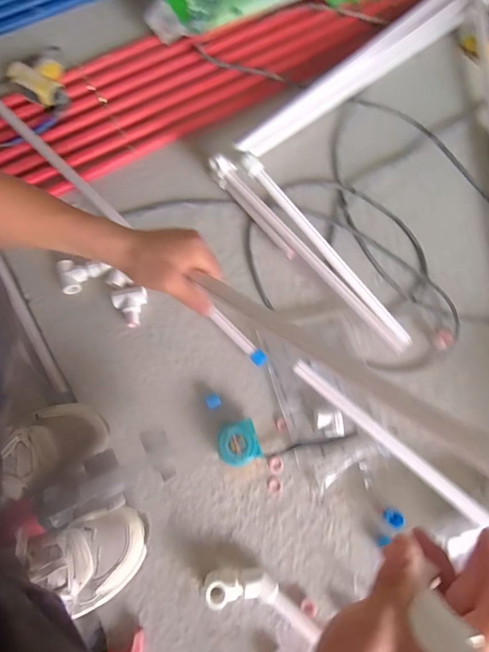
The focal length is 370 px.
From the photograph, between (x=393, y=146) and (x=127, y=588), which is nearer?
(x=127, y=588)

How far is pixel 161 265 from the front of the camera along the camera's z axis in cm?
39.6

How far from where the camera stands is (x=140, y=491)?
0.554 m

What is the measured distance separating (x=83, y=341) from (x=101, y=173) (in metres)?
0.334

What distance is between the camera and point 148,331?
640 millimetres

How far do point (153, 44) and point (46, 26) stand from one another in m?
0.243

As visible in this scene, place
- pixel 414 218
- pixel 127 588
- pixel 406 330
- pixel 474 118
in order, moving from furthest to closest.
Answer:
pixel 474 118 → pixel 414 218 → pixel 406 330 → pixel 127 588

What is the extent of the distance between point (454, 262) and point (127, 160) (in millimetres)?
650

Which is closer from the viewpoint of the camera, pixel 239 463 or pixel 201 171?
pixel 239 463

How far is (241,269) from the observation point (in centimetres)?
68.1

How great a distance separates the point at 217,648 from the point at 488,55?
4.088ft

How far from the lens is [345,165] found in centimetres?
77.9

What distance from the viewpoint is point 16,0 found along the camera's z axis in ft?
2.786

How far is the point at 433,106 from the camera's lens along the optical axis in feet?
2.609

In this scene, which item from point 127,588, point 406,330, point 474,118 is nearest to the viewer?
point 127,588

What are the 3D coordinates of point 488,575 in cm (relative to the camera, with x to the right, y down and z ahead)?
(17.6, 18.0, 27.1)

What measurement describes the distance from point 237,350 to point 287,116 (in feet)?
1.517

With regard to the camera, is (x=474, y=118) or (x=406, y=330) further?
(x=474, y=118)

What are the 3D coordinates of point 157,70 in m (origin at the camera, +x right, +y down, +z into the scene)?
(-0.186, -0.545, 0.798)

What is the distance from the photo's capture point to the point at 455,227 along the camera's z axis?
69.4 centimetres

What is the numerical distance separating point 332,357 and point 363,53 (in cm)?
76.6

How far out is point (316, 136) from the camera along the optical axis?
765mm

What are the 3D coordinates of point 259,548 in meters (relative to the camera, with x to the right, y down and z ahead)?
(0.022, 0.321, 0.540)
